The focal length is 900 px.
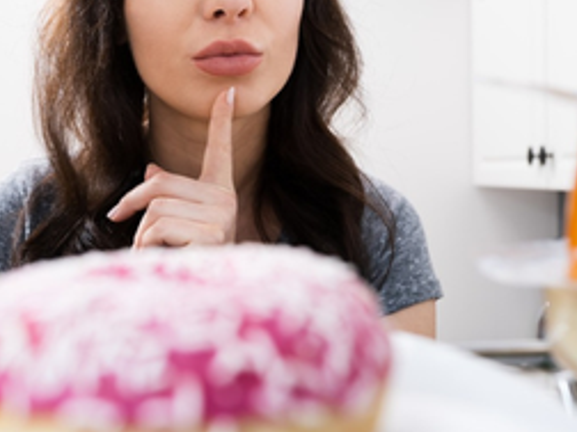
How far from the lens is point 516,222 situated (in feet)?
12.2

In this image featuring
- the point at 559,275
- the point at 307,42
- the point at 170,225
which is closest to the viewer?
the point at 559,275

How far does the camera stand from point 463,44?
3.77m

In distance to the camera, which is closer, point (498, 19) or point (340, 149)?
point (340, 149)

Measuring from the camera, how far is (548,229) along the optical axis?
367 centimetres

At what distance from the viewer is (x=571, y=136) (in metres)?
2.82

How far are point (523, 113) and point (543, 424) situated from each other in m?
2.98

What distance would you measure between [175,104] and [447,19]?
2717 mm

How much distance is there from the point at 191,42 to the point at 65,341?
0.92 meters

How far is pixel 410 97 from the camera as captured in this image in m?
3.78

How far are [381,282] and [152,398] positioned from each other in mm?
1290

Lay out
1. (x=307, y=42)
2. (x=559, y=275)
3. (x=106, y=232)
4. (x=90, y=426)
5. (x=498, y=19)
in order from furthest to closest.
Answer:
1. (x=498, y=19)
2. (x=307, y=42)
3. (x=106, y=232)
4. (x=559, y=275)
5. (x=90, y=426)

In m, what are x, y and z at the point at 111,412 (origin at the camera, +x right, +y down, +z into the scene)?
(-0.05, 0.05, 0.23)

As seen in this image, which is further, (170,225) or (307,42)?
(307,42)

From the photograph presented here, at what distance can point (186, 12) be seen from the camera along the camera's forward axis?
1128mm

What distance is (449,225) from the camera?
3.77m

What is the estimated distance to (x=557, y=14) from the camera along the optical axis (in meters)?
2.99

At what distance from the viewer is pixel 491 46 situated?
3.53 metres

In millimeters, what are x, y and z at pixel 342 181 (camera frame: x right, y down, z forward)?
(81, -54, 1426)

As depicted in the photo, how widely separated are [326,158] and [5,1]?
2.46m

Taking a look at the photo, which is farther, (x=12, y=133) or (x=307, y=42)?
(x=12, y=133)

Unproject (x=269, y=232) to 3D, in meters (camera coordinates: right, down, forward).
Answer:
(-0.03, 0.02, 1.43)

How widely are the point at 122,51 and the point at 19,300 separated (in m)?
1.11
